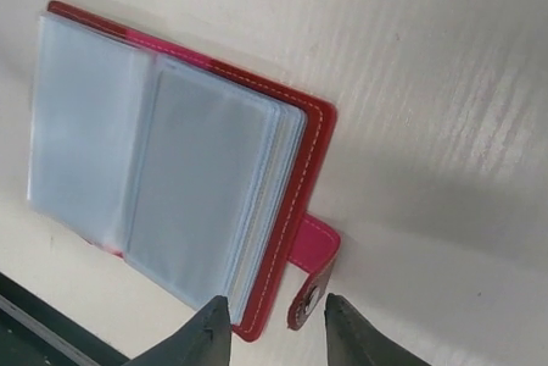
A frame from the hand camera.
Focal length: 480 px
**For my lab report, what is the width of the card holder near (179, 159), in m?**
From the image, the width of the card holder near (179, 159) is estimated at 0.100m.

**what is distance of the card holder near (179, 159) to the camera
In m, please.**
The card holder near (179, 159) is at a depth of 0.196m.

